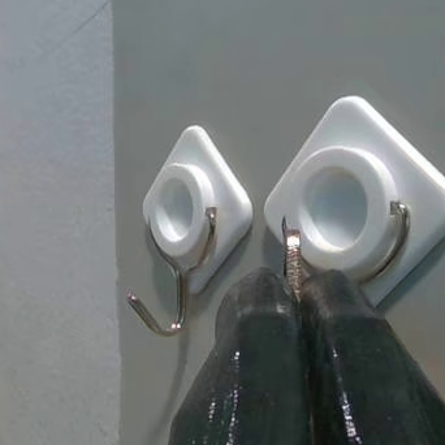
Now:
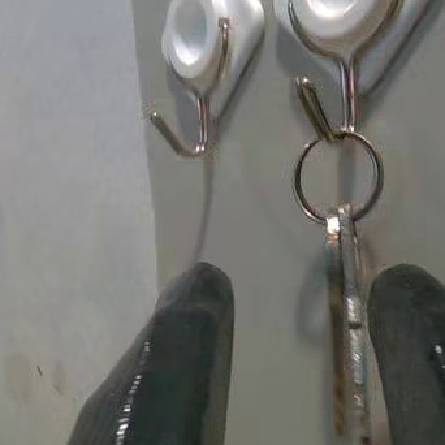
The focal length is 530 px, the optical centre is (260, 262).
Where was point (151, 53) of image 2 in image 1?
[131, 207]
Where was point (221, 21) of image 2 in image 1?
[209, 210]
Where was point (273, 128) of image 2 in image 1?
hidden
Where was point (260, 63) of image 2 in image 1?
[246, 250]
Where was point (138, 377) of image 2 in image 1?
on the gripper
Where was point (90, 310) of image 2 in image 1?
[41, 434]
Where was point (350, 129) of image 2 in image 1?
hidden
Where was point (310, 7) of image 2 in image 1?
[305, 232]
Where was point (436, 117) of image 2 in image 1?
[429, 367]
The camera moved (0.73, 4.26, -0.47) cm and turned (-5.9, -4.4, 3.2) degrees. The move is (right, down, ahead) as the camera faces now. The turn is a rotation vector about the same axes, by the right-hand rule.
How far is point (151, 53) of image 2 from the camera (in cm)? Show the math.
In image 1: (131, 207)
Lens distortion: small
With the camera's turn undone = (131, 207) rotated by (5.9, 4.4, -3.2) degrees = (167, 159)
Parallax in y = 159 - 53 = 106 px
Pixels from centre = 159 - 262 = -103 px
Depth = (focal length * move down - pixels from centre * move ahead) / parallax = (530 * 4.26 - (-103) * (-0.47)) / 106 = (2257.8 - 48.41) / 106 = 2209.39 / 106 = 20.8 cm
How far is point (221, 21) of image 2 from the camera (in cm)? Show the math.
In image 1: (209, 210)
Lens distortion: small
With the camera's turn undone = (209, 210) rotated by (5.9, 4.4, -3.2) degrees = (245, 156)
Parallax in y = 156 - 21 = 135 px
Pixels from centre = 156 - 262 = -106 px
Depth = (focal length * move down - pixels from centre * move ahead) / parallax = (530 * 4.26 - (-106) * (-0.47)) / 135 = (2257.8 - 49.82) / 135 = 2207.98 / 135 = 16.4 cm
